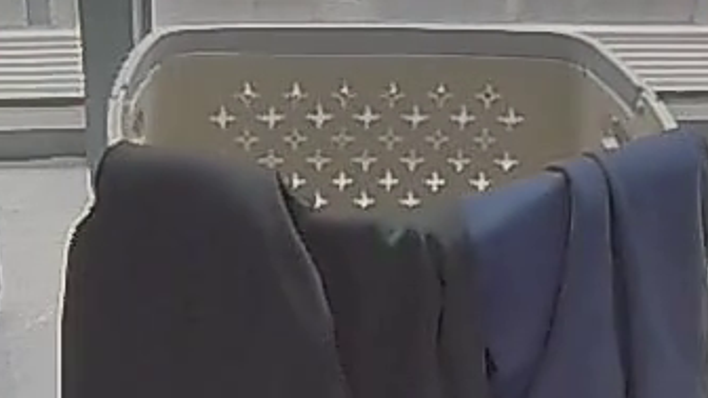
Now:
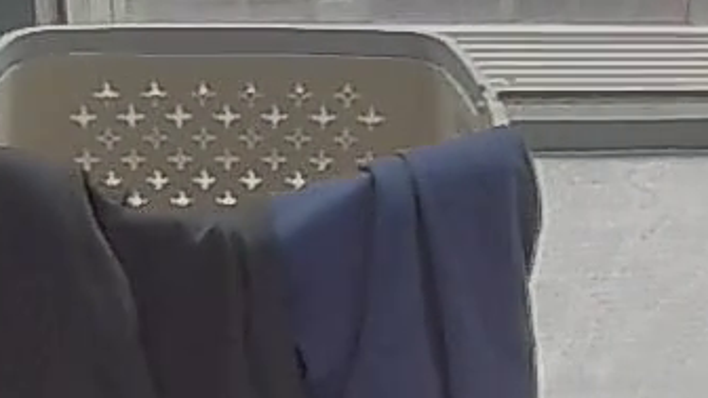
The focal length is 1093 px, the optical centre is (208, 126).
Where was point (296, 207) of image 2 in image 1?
[488, 208]
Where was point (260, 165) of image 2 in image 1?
[398, 165]
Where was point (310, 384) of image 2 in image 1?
[497, 383]
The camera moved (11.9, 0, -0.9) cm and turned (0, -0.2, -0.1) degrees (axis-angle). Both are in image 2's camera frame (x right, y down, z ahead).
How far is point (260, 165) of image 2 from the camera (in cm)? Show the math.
Match in image 1: (398, 165)
Lens distortion: small
With the camera's turn undone = (398, 165) rotated by (0, 0.2, 0.1) degrees = (402, 165)
Parallax in x = 402 − 260 = 142 px
Pixels from centre = 402 − 208 = 194 px
Depth = (focal length × move right − pixels from centre × move ahead) / parallax = (1093 × 11.9 − 194 × (-0.9)) / 142 = (13006.7 − (-174.6)) / 142 = 13181.3 / 142 = 92.8 cm
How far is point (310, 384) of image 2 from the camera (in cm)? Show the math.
Match in image 1: (497, 383)
Lens distortion: too large to triangulate
Depth ≈ 67.7 cm
